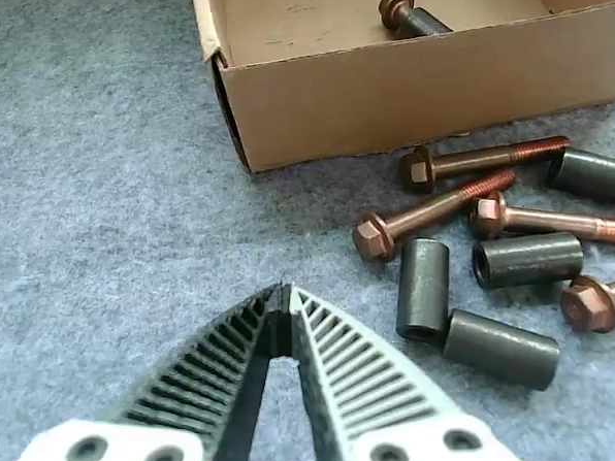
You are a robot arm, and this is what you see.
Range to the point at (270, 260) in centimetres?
17.9
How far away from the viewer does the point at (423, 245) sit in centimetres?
16.5
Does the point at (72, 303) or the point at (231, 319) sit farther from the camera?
point at (72, 303)
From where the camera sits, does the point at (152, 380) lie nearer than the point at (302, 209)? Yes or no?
Yes
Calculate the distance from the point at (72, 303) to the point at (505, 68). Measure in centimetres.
18.3
